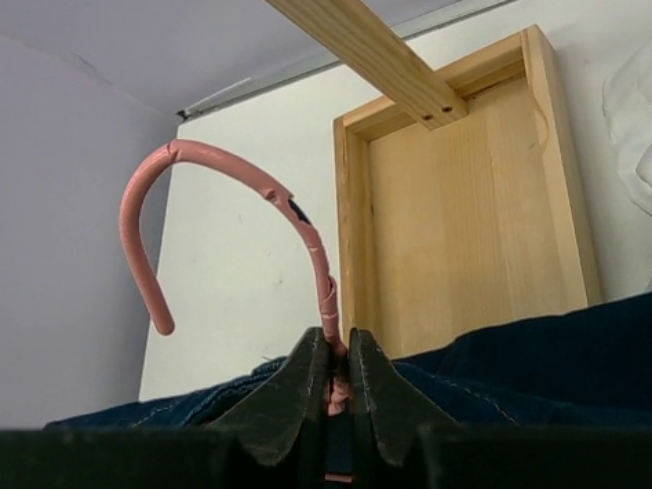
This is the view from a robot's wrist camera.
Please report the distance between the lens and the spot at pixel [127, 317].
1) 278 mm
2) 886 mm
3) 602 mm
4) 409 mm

2)

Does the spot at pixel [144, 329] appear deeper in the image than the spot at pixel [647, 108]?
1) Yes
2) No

1)

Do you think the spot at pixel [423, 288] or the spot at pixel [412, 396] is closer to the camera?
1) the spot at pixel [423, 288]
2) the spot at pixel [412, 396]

2)

